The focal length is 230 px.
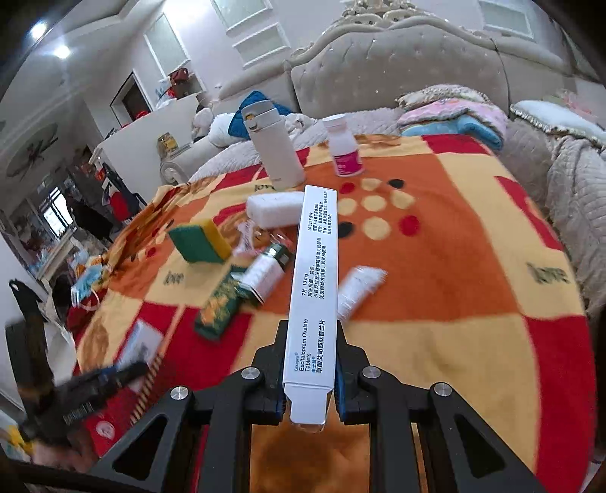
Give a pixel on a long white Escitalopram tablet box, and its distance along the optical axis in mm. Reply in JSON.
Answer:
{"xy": [312, 299], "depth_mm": 98}

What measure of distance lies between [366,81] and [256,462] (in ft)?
5.416

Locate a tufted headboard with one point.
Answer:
(398, 76)

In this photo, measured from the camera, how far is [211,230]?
29.2 centimetres

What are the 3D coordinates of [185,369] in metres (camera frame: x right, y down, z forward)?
(-0.128, 0.108, 0.211)

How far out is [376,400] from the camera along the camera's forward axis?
0.065m

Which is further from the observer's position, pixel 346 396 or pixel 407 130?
pixel 407 130

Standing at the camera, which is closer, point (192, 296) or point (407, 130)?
point (192, 296)

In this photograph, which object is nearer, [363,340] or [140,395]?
[363,340]

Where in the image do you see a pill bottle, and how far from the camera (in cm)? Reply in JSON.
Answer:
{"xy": [342, 146], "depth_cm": 34.0}

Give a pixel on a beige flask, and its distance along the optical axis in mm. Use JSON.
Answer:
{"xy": [274, 151], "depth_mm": 367}

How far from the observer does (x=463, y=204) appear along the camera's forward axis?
0.755 ft

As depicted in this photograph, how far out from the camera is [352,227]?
0.276 m

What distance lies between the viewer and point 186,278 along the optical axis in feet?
1.101

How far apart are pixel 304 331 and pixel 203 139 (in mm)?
2124

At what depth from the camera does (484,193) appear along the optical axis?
23.3 cm

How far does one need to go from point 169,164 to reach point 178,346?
1.713 meters

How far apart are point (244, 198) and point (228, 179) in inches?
7.78

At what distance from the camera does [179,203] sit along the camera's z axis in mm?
613

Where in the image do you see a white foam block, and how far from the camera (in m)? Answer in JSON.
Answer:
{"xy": [274, 209], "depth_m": 0.264}

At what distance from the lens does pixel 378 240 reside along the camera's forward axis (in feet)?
0.808

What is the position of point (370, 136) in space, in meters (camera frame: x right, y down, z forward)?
(0.158, -0.318, 0.482)
